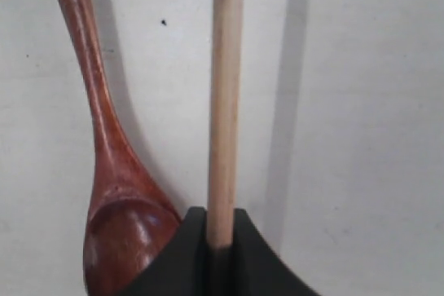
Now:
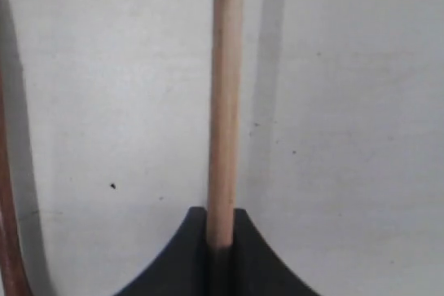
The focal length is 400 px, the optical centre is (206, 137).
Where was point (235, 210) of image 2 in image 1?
on the gripper
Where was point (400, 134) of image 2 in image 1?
out of view
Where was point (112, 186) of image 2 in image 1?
[163, 23]
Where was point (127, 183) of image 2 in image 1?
[177, 19]
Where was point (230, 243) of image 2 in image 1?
on the gripper
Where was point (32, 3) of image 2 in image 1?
out of view
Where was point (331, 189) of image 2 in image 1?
[396, 26]
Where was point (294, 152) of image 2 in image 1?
out of view
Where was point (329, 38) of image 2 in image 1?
out of view
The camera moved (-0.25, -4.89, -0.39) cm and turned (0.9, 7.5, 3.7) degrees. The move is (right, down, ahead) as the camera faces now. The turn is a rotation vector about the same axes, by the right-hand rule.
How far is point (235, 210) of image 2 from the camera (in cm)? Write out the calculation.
Same point in image 1: it moves with the camera, so can't triangulate
Estimated depth ≈ 11.6 cm
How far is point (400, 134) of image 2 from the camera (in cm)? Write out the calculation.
Same point in image 1: out of view, so can't triangulate
Estimated depth ≈ 12.1 cm
